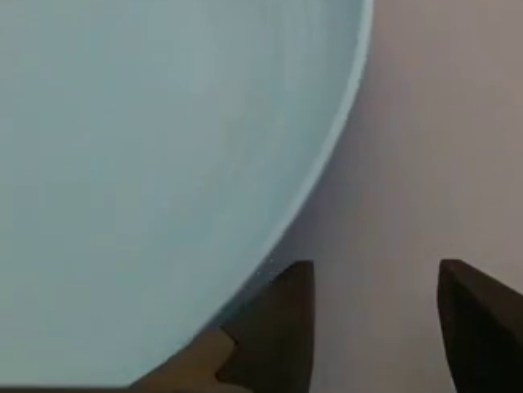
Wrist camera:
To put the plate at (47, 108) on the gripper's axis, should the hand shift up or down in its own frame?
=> up
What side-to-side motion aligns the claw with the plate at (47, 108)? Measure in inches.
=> left: 3.7 inches
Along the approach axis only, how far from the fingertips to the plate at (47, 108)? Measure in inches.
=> 2.3 inches
